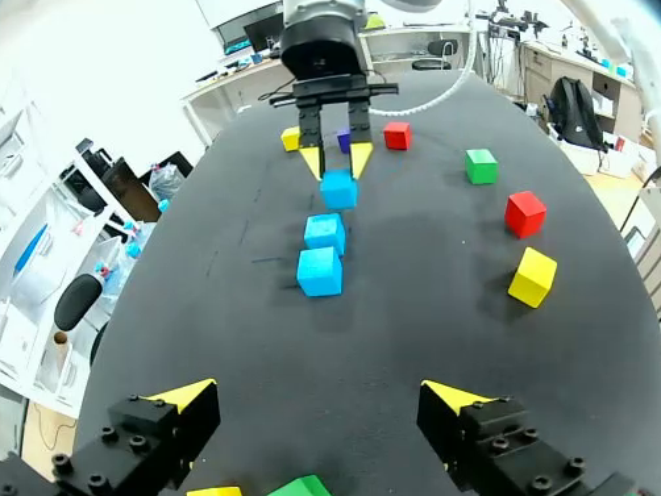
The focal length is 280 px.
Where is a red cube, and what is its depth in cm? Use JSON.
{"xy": [524, 211], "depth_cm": 19.0}
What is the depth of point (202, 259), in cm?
32.4
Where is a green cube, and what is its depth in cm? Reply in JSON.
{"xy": [481, 165], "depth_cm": 24.2}
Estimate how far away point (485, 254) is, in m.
0.21
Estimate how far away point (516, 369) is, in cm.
15.3
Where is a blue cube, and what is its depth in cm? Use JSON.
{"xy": [320, 265], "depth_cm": 22.4}
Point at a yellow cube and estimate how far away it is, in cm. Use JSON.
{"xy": [536, 270], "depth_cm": 15.9}
